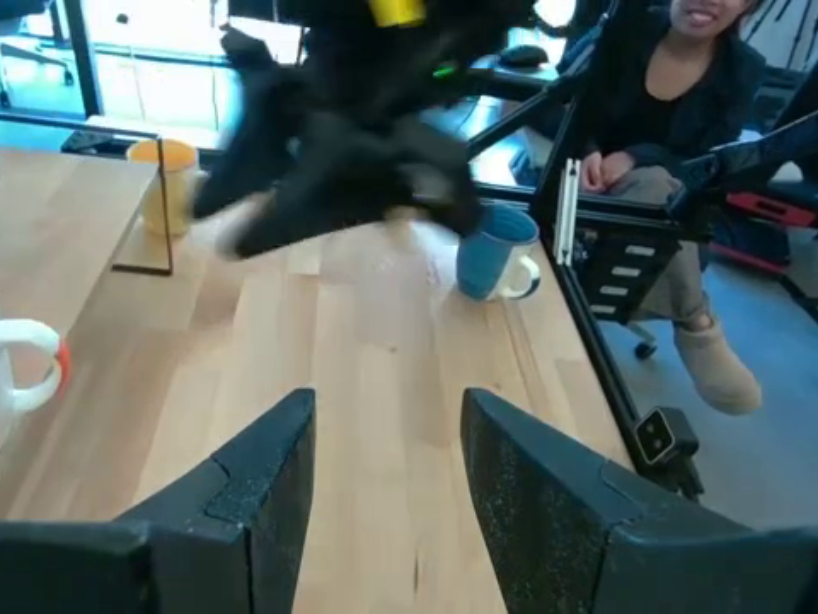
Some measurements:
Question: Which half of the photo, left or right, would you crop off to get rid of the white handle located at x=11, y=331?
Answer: left

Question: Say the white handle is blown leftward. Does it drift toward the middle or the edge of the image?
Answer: the edge

